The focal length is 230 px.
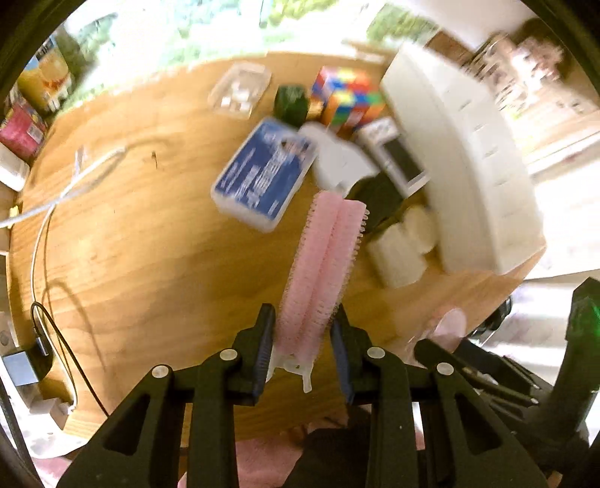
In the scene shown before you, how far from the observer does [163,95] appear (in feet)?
0.57

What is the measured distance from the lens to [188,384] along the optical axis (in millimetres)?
64

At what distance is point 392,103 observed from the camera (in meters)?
0.24

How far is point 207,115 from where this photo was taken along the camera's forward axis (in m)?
0.18

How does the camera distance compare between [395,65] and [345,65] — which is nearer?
[395,65]

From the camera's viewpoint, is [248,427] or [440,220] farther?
[440,220]

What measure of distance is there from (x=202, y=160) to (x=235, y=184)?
0.06 meters

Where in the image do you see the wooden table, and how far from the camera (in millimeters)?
(150, 244), 159 millimeters

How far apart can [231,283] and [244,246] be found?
0.03 metres

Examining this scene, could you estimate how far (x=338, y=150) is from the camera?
0.619ft

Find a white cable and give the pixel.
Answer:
(60, 199)

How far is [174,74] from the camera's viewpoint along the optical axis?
0.18m

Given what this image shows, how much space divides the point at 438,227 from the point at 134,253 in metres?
0.29

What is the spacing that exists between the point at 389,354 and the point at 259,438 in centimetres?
16.9

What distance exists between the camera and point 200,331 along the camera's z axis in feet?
0.53

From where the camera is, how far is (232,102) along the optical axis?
19.1cm

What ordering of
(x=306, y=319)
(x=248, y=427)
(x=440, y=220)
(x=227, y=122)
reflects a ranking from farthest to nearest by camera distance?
(x=440, y=220)
(x=227, y=122)
(x=248, y=427)
(x=306, y=319)

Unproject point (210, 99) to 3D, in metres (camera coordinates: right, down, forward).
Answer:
(-0.093, -0.156, 0.186)

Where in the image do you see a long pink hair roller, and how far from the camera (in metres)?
(326, 255), 0.103 metres

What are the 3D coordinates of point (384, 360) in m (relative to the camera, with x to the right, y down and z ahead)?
(0.030, 0.039, 0.071)
